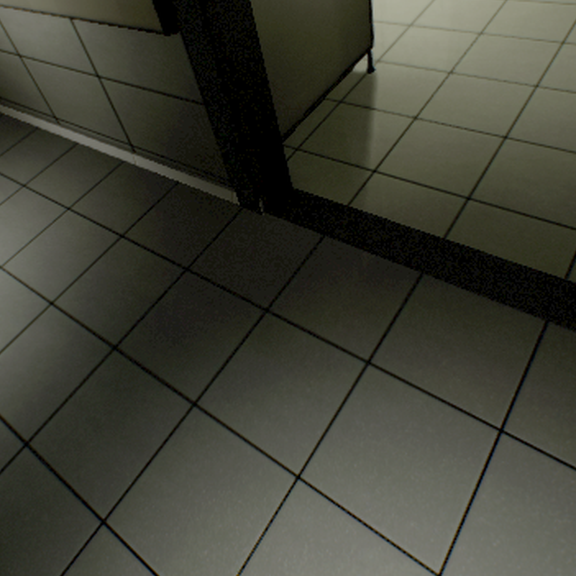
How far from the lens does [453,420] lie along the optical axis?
199 centimetres

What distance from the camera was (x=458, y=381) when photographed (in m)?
2.06

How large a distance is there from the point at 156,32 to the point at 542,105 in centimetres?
212

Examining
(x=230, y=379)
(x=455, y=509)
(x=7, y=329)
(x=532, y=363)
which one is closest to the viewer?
(x=455, y=509)

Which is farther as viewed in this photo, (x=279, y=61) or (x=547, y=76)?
(x=547, y=76)

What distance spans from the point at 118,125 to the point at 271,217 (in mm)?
1131

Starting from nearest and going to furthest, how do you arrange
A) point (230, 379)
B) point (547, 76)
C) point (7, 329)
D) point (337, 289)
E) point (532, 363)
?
1. point (532, 363)
2. point (230, 379)
3. point (337, 289)
4. point (7, 329)
5. point (547, 76)

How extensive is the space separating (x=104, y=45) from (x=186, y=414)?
1.80 m

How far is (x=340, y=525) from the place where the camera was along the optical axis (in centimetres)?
185

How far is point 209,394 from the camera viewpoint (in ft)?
7.19

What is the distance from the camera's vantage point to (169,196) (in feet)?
9.69

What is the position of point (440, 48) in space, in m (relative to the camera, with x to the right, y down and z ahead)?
(1.02, -1.62, 3.38)

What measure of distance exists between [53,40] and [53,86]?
18.5 inches

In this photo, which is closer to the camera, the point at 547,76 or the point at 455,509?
the point at 455,509

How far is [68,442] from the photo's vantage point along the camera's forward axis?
2.17 m

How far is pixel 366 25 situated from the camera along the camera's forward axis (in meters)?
3.06

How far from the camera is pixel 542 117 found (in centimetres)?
282

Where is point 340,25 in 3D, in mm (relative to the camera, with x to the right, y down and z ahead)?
(297, -1505, 2820)

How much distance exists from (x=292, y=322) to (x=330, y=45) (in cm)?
161

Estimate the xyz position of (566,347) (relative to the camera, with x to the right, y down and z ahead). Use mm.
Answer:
(1016, 193, 2074)

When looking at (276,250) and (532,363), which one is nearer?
(532,363)

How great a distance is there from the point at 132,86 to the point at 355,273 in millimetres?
1485

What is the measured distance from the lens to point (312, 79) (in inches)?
110
